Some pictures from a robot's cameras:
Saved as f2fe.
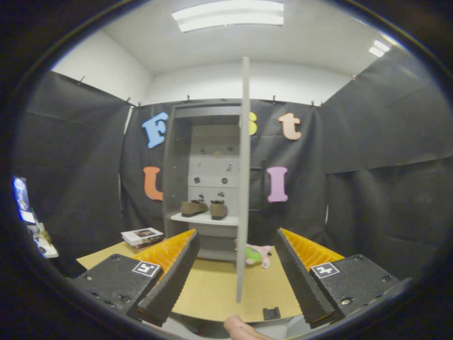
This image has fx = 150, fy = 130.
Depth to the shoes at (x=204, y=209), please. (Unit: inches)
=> 34.1
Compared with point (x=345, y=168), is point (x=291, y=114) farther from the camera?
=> yes
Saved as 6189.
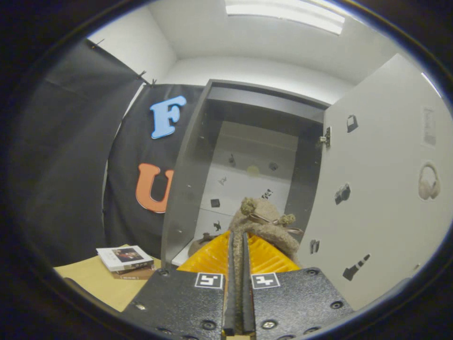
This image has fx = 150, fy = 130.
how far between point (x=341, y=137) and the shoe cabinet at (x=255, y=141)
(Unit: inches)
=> 16.2
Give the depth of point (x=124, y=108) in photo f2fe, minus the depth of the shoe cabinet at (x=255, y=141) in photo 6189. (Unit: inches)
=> 18.9
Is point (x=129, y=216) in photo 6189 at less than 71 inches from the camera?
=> yes
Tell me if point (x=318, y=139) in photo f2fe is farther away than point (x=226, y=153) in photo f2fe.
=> yes
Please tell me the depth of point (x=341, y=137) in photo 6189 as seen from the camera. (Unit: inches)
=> 10.6
